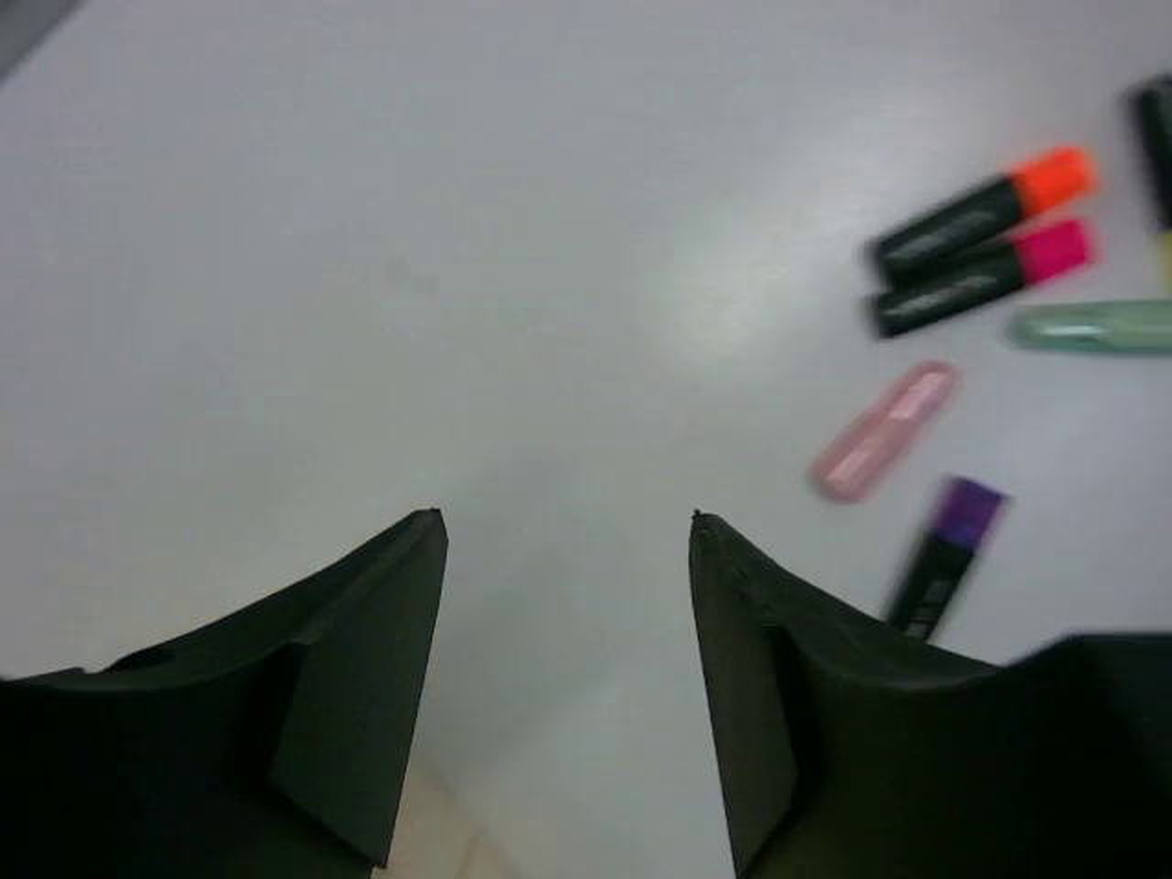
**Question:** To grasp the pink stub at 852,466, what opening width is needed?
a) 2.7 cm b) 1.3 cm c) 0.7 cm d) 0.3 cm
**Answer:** a

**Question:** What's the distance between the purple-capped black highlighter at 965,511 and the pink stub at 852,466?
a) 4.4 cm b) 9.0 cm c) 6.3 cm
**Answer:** c

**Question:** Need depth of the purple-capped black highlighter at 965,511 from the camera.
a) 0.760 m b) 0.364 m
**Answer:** b

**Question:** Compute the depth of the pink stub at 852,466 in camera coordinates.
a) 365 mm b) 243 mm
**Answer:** a

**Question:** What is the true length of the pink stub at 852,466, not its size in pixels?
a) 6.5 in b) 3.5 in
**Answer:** b

